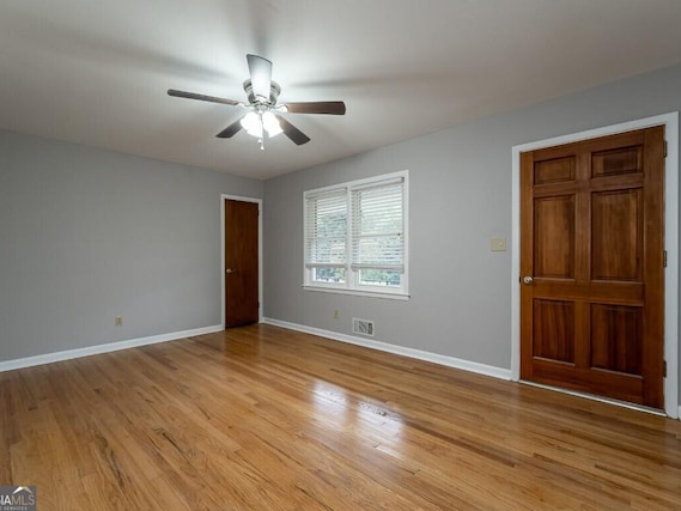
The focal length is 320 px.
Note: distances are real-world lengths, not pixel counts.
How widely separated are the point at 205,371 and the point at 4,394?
160cm

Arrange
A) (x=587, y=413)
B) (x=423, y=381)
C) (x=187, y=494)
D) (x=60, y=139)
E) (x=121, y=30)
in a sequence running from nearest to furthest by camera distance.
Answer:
(x=187, y=494)
(x=121, y=30)
(x=587, y=413)
(x=423, y=381)
(x=60, y=139)

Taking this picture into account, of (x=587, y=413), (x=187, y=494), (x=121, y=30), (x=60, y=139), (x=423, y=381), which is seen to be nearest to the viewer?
(x=187, y=494)

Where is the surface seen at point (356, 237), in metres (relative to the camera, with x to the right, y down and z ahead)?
(0.22, -0.25, 4.41)

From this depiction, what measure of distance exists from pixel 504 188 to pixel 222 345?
3.86 meters

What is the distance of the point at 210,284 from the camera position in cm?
505

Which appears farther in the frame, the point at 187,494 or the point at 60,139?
the point at 60,139

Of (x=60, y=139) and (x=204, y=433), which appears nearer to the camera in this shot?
(x=204, y=433)

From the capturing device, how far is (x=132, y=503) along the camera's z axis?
1560 millimetres

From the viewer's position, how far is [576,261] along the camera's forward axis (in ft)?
8.86

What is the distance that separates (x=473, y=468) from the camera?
178 cm

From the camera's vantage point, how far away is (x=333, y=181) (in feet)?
15.2

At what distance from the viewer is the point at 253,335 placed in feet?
15.7

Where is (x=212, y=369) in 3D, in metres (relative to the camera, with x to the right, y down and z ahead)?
(-1.35, 1.20, 3.40)

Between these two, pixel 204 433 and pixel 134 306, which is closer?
pixel 204 433

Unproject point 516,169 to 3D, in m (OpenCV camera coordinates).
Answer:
(1.65, -0.81, 2.99)

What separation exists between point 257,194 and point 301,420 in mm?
4184

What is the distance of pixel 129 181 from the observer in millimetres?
4277

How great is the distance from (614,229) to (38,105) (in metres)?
5.02

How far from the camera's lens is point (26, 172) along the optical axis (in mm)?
3557

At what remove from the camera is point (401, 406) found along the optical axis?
2.53m

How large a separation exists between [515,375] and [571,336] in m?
0.60

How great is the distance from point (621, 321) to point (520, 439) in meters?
1.34
